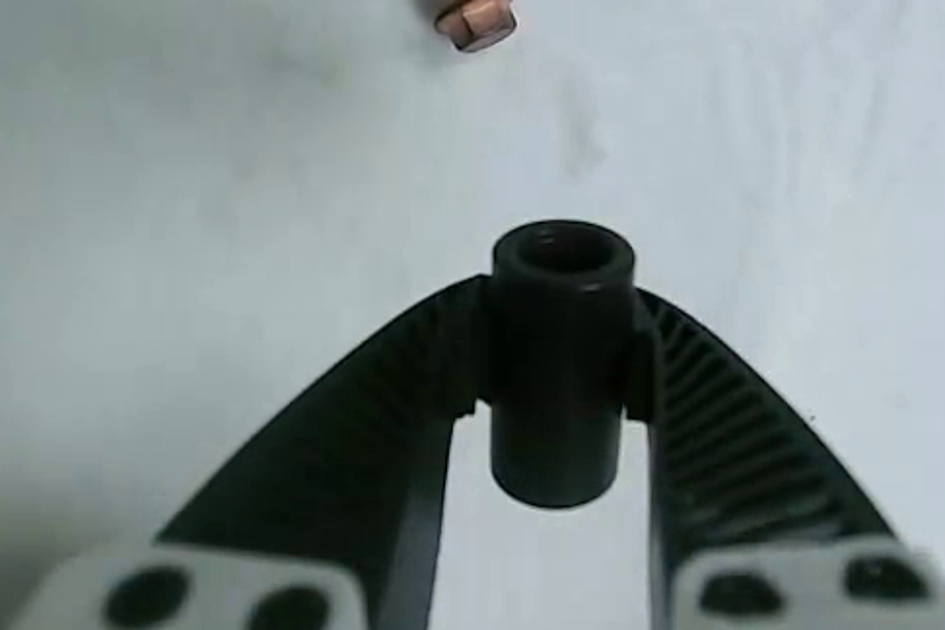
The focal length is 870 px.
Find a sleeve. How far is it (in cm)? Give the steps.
Position in the image: (564, 399)
Edges: (569, 220), (569, 508)
Span in the image = 508 − 220 = 288 px
Actual span ≈ 4.3 cm
Distance from the camera = focal length × actual span / span in the image = 870 × 4.3 / 288 = 13.0 cm
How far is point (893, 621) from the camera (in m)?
0.072
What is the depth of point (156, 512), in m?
0.200
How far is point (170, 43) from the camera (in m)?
0.200
